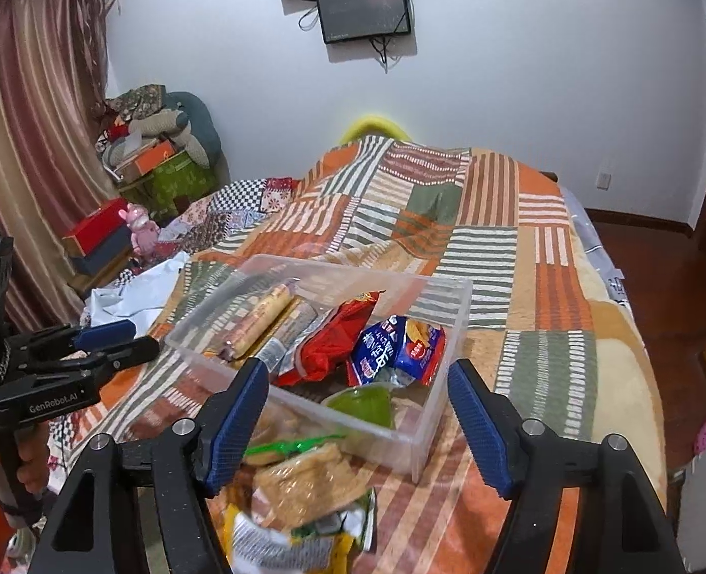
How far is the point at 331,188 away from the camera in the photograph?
62.4 centimetres

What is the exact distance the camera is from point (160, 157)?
4.241 ft

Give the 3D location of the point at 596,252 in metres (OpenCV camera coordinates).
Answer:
(0.458, -0.064, 0.459)

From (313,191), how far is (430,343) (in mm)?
494

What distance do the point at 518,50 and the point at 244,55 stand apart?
132.2 centimetres

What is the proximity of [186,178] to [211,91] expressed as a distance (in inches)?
20.50

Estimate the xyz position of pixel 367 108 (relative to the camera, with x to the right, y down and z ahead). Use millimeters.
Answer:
(66, -854, 1329)

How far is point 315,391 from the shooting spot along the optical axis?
0.894ft

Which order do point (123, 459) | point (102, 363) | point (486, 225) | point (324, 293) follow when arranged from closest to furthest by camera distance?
point (123, 459) < point (102, 363) < point (324, 293) < point (486, 225)

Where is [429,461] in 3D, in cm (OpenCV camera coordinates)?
(5.9, 13.6, 21.3)

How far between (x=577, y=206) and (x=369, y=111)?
1.119 meters

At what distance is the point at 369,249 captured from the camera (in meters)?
0.492

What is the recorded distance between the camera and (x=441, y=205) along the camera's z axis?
0.587 metres

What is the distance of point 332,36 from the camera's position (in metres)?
1.050

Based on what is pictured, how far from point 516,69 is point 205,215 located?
57.88 inches

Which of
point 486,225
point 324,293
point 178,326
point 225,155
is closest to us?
point 178,326

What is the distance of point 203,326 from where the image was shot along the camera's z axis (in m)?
0.310

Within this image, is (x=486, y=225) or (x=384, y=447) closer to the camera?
(x=384, y=447)

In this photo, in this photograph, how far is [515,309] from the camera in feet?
1.100

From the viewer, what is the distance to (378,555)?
0.492ft

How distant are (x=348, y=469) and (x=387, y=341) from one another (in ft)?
0.360

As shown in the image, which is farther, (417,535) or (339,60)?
(339,60)

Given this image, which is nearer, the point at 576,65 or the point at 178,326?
the point at 178,326
